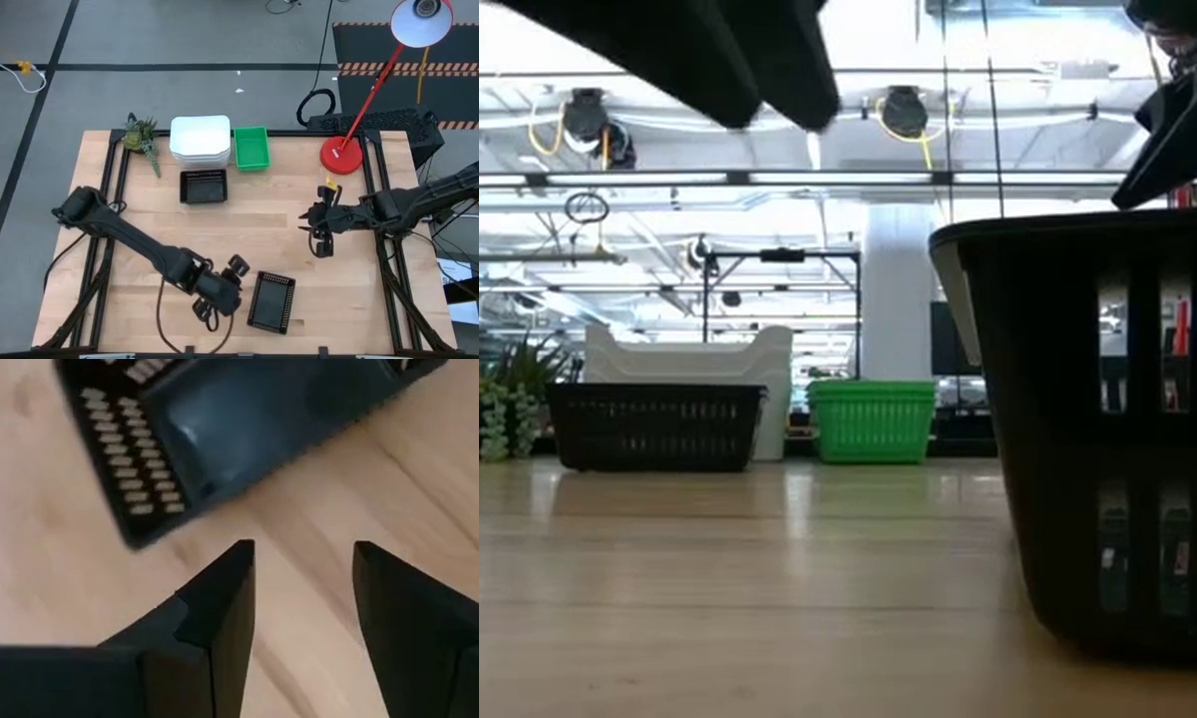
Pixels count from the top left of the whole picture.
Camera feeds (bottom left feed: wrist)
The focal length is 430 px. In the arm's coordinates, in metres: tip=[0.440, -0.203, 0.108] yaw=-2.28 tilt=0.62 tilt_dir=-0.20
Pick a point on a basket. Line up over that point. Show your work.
Basket: pixel (251, 373)
Going straight down, the gripper lands at: (361, 568)
Offset right in the image: about -0.055 m
Offset up in the image: about 0.107 m
Image right, in the arm's axes = (cos(yaw), sin(yaw)) = (cos(-2.28), sin(-2.28)) = (-0.651, -0.759)
Image up, in the arm's axes = (-sin(yaw), cos(yaw)) = (0.759, -0.651)
Move = offset right * image right + offset up * image up = -0.055 * (-0.651, -0.759) + 0.107 * (0.759, -0.651) = (0.117, -0.028) m
New position = tip + move = (0.440, -0.203) + (0.117, -0.028) = (0.557, -0.231) m
Length of the move = sqrt(0.117^2 + (-0.028)^2) = 0.120 m
Lined up already (within 0.02 m)? 0.120 >= 0.02, so no
